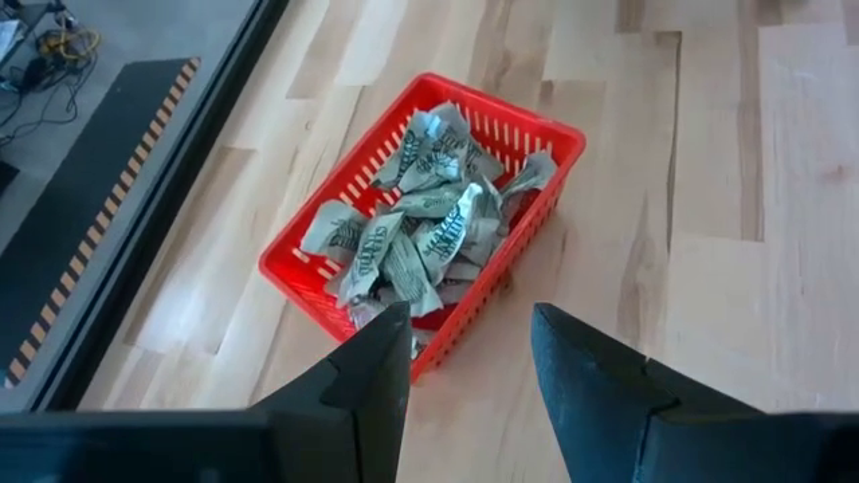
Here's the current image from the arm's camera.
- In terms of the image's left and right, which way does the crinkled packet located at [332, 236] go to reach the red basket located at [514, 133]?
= right
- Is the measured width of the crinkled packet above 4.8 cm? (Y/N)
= N.
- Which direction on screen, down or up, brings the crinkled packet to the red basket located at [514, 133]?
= up
